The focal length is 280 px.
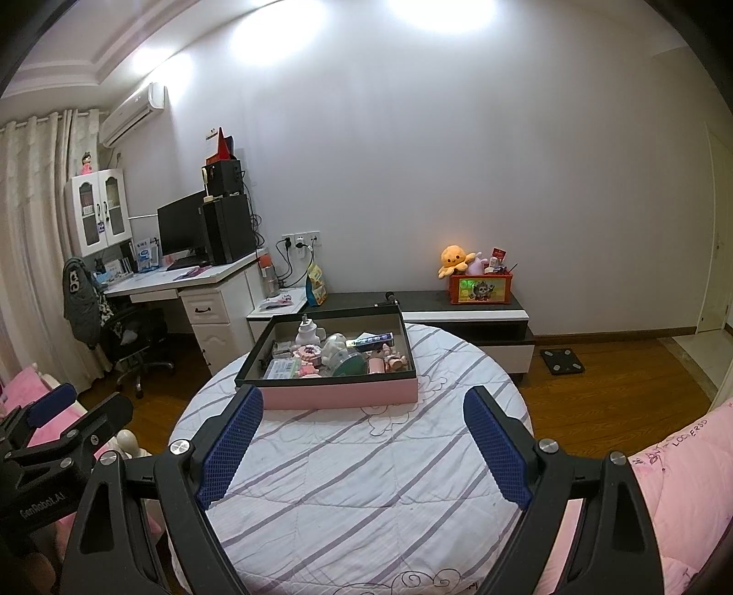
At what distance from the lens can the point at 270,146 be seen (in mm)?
1415

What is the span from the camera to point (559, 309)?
1.50m

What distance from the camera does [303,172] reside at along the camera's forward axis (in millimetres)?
1462

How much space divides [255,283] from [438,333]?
128.5cm

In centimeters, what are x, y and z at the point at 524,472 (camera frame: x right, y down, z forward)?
(4.6, 4.5, 6.1)

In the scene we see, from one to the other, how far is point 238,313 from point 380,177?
41.67 inches

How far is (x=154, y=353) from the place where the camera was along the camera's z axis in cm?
179.9

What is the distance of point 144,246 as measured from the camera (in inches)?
72.78

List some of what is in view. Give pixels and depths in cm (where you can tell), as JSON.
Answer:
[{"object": "orange toy crate", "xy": [481, 288], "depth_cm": 134.9}, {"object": "flat printed packet", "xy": [375, 339], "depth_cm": 50.7}, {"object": "clear round lid", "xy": [348, 359]}]

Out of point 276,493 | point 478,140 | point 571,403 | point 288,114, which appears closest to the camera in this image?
point 276,493

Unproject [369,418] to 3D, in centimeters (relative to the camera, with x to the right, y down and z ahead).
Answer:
(1.2, 15.0, 38.8)

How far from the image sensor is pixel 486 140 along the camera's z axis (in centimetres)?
120.8

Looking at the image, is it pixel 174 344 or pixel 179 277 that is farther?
pixel 174 344

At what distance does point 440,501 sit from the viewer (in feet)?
0.81

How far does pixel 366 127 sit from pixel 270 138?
0.58 metres

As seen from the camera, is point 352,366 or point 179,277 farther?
point 179,277

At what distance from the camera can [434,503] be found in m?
0.25

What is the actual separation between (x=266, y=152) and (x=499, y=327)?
5.342ft
